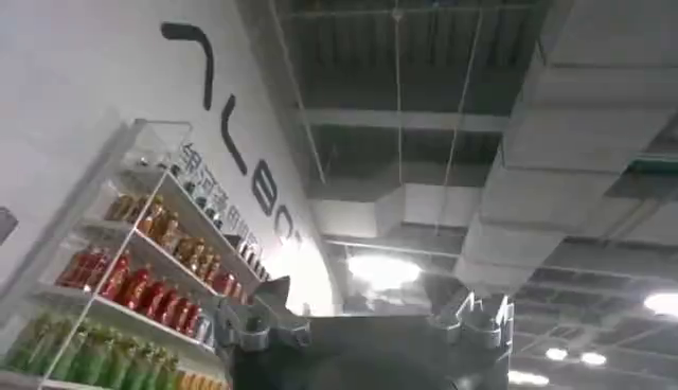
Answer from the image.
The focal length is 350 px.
- In this picture, how far from the camera is the surface at [318, 76]?
A) 451 centimeters
B) 243 centimeters
- A) 451 centimeters
- What distance separates the surface at [203, 207] from the camera?
A) 830 centimeters
B) 423 centimeters
C) 216 centimeters
- C) 216 centimeters
- Give the depth of the surface at [131, 173] relative to the camera.
A) 183 centimeters
B) 96 centimeters
- A) 183 centimeters
- In this picture, how far from the camera is the surface at [372, 112]?
A) 211 centimeters
B) 406 centimeters
- B) 406 centimeters
- In this image, is the surface at [212, 176] over 200 centimeters away from the camera?
A) No
B) Yes
- B) Yes
- Can you tell if the surface at [230, 131] is closer to the camera than the surface at [465, 175]?
A) Yes
B) No
- A) Yes
